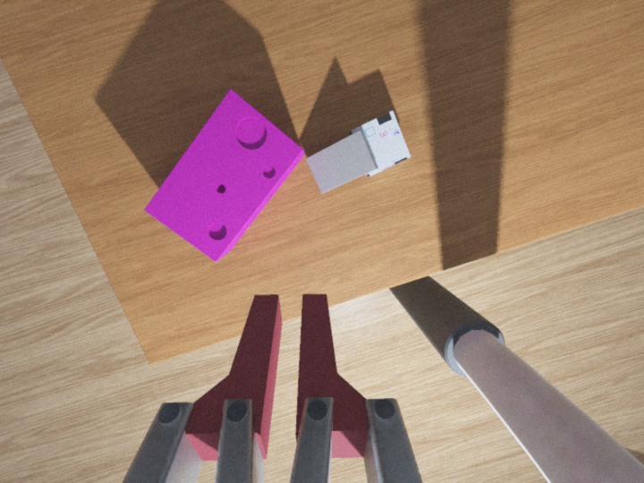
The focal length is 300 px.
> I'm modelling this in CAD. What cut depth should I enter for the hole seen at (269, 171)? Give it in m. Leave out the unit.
0.003
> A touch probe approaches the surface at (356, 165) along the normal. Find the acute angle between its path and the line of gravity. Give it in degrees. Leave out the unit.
25
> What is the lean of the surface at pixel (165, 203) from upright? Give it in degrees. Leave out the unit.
90
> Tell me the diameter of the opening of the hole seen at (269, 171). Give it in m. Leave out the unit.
0.014
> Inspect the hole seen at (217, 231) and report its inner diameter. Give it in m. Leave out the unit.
0.021
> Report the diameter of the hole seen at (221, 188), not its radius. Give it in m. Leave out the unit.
0.010
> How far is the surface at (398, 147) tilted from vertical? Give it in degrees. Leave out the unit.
90
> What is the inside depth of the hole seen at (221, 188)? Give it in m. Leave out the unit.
0.008
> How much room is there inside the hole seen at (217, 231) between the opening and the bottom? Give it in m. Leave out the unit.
0.005
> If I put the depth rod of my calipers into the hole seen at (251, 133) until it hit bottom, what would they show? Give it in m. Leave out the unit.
0.003
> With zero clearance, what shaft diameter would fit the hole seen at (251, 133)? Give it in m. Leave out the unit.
0.033
